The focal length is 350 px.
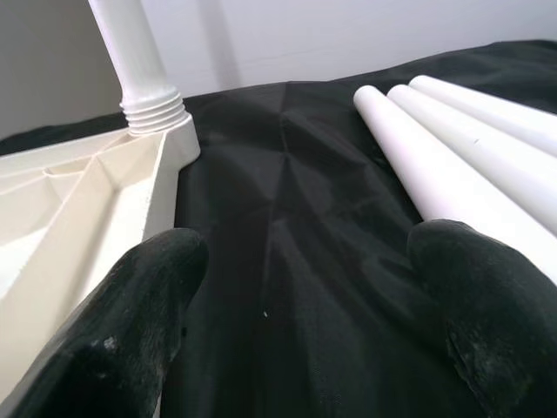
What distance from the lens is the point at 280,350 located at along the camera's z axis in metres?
0.13

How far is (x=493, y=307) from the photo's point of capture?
6.7 centimetres

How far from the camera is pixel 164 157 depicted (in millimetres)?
259

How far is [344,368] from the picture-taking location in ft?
0.38

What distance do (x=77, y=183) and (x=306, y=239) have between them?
157 mm

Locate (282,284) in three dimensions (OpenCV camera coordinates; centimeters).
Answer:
(0.2, 3.6, 15.8)

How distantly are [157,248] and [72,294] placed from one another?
136 mm

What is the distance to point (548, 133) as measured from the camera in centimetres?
18.2

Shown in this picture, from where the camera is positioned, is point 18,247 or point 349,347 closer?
point 349,347

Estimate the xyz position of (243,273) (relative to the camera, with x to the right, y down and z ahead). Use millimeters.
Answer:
(-17, 34, 169)

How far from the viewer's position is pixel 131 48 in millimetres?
263

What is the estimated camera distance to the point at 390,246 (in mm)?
168

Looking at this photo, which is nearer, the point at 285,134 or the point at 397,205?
the point at 397,205

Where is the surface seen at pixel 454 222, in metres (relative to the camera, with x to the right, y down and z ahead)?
(0.048, 0.005, 0.095)

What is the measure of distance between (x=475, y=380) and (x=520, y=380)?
0.01m

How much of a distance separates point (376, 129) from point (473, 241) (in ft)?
0.58

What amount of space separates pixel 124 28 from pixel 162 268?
24.7cm

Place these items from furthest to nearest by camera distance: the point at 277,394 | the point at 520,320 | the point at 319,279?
the point at 319,279
the point at 277,394
the point at 520,320

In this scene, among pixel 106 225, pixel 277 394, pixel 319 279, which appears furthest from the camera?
pixel 106 225

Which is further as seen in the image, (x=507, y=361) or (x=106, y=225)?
(x=106, y=225)

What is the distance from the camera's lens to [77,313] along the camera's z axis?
0.06m

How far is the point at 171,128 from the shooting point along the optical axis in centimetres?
28.4

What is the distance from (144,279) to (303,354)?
76mm
